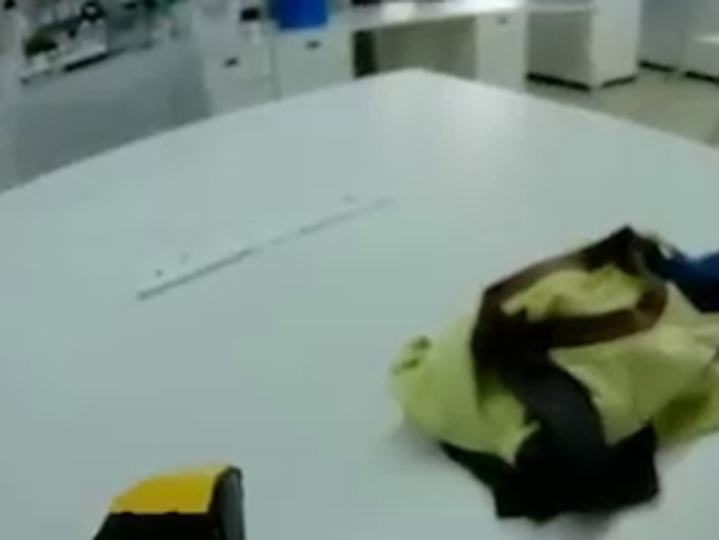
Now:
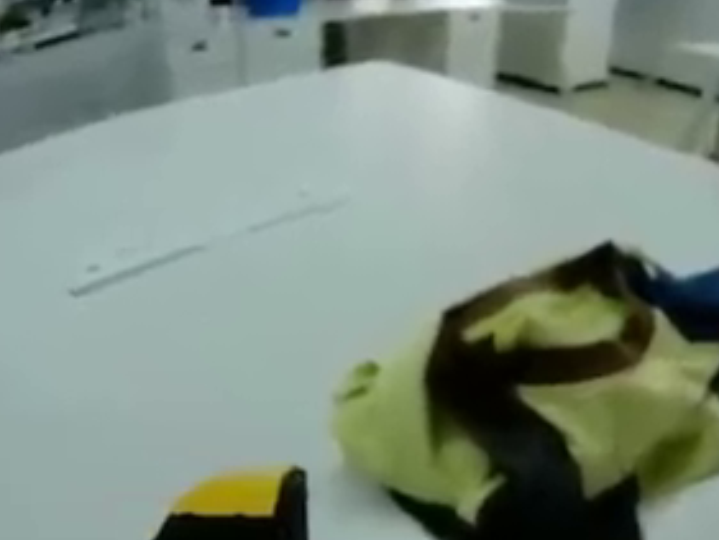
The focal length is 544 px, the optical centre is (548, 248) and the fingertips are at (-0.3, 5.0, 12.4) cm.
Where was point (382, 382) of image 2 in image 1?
[433, 354]
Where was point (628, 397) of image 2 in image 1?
[644, 358]
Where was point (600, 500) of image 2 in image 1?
[620, 446]
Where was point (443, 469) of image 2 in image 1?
[488, 422]
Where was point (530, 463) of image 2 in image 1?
[560, 413]
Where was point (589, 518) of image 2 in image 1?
[612, 463]
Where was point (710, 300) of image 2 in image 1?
out of view
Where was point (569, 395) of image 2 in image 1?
[592, 356]
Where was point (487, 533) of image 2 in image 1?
[523, 474]
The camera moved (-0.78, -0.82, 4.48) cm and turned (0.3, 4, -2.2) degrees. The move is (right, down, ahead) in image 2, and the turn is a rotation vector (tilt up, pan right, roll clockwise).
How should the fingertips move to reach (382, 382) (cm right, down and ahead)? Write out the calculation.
Match in image 1: (433, 354)
Lens distortion: too large to triangulate
Estimated depth ~ 26.5 cm
Right of the camera ~ -8.6 cm
Down from the camera ~ 6.9 cm
Offset = (right, down, depth) - fingertips = (-8.6, 6.9, 26.5) - (-0.3, 5.0, 12.4) = (-8.3, 1.9, 14.1) cm
Between the fingers? no
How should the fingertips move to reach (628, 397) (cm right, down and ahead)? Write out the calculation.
Match in image 1: (644, 358)
Lens distortion: too large to triangulate
Estimated depth ~ 24.4 cm
Right of the camera ~ 3.7 cm
Down from the camera ~ 6.9 cm
Offset = (right, down, depth) - fingertips = (3.7, 6.9, 24.4) - (-0.3, 5.0, 12.4) = (4.0, 1.9, 12.0) cm
Between the fingers? no
